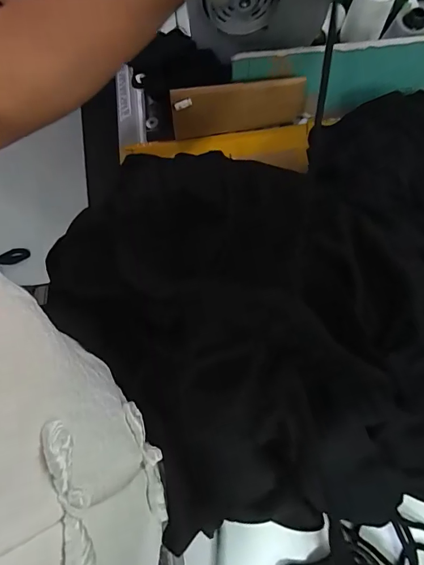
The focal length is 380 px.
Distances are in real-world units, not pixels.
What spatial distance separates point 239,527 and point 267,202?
37.8cm

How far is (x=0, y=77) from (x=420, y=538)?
23.60 inches

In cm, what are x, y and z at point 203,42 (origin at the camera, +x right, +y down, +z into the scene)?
(-1.3, -34.0, 50.5)

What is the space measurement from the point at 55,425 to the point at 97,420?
2.04 inches

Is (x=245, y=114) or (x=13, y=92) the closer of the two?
(x=13, y=92)

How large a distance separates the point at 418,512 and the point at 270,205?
1.192 feet

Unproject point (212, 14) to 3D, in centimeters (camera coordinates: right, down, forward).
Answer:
(0.0, -34.9, 46.2)

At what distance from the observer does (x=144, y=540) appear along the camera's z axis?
26.4cm

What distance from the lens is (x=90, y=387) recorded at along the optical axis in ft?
0.830

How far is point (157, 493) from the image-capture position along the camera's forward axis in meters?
0.290

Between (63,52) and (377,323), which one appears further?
(377,323)

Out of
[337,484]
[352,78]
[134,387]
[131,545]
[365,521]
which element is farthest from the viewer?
[352,78]

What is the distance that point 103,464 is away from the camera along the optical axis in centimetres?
24.1

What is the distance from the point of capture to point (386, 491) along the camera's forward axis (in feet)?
1.424

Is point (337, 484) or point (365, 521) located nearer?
point (337, 484)

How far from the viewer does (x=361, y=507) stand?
441 millimetres

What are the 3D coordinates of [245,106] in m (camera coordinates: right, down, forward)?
(0.045, -0.240, 0.497)

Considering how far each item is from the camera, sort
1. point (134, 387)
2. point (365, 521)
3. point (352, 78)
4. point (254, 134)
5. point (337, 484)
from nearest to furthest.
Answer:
1. point (134, 387)
2. point (337, 484)
3. point (365, 521)
4. point (352, 78)
5. point (254, 134)

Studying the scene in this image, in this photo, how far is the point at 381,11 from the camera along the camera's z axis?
515 mm

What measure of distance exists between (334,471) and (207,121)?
44.0cm

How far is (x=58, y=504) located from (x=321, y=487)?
0.292 meters

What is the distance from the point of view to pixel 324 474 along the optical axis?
0.396 metres

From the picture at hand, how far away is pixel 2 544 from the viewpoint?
0.168 metres
